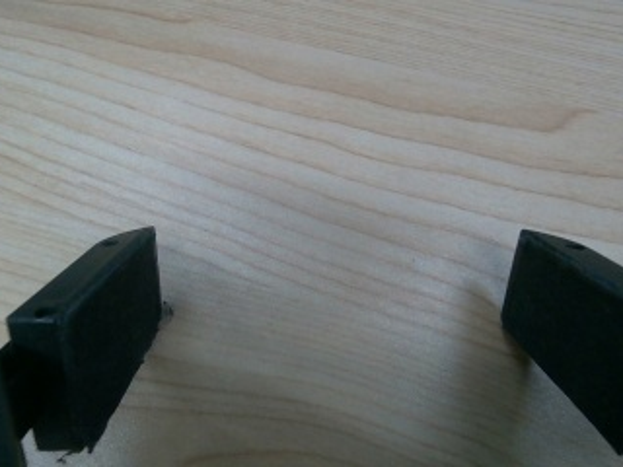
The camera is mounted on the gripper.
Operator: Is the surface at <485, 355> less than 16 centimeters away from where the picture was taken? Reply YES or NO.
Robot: YES
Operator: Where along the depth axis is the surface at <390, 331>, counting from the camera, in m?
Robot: 0.100
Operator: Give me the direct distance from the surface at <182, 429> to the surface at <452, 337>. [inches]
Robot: 2.5
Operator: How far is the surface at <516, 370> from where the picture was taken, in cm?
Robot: 9.8
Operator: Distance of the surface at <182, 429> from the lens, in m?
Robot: 0.089
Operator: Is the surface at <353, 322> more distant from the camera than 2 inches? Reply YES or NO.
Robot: YES
